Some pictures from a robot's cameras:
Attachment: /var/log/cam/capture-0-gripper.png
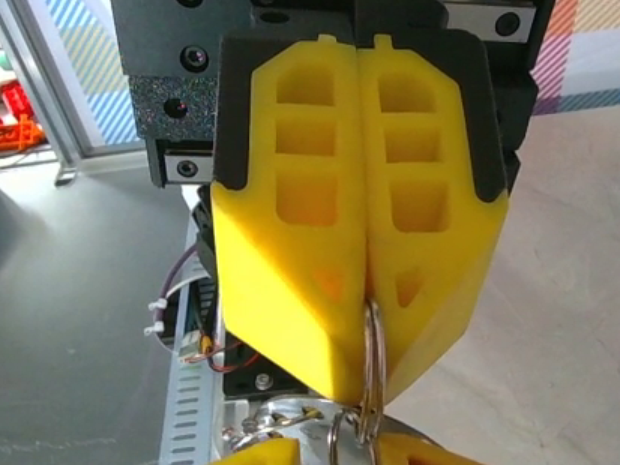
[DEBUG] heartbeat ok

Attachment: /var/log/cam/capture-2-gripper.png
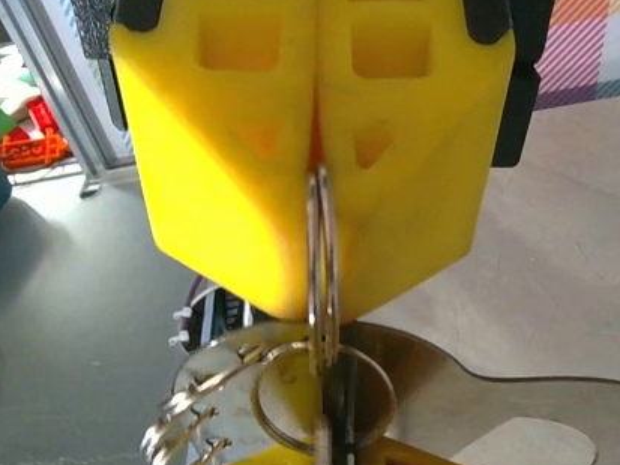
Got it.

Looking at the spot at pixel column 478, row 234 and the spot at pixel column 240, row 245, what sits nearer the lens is the spot at pixel column 240, row 245.
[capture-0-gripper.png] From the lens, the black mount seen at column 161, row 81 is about 14.1 centimetres away.
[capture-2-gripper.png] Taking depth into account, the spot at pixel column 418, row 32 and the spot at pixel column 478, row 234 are 50.9 centimetres apart.
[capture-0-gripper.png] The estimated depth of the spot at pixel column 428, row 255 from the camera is 9.3 centimetres.
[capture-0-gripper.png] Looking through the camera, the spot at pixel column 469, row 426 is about 44.0 centimetres away.
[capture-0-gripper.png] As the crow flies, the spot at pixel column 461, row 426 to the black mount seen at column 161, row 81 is 38.2 centimetres.
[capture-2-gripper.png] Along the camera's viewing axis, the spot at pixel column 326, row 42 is 7.2 centimetres out.
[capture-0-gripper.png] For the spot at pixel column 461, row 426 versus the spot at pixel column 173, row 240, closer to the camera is the spot at pixel column 461, row 426.
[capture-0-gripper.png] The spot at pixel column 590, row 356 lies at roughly 47.2 centimetres from the camera.
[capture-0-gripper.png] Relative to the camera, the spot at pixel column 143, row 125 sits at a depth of 15.0 centimetres.
